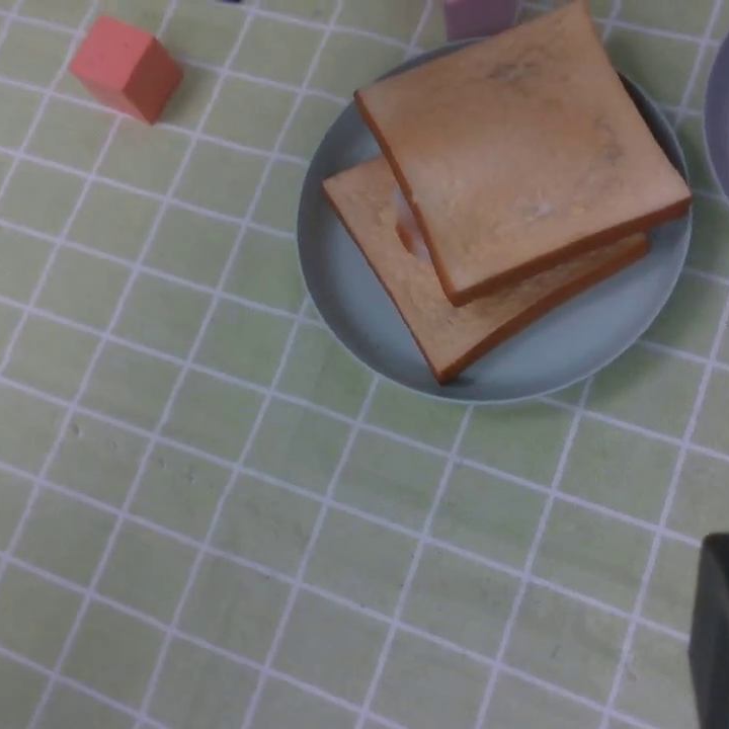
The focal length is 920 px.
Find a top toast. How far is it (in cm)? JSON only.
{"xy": [529, 163], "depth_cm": 40.7}
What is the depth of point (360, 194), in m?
0.446
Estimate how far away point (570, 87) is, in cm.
41.4
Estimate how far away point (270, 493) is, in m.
0.434
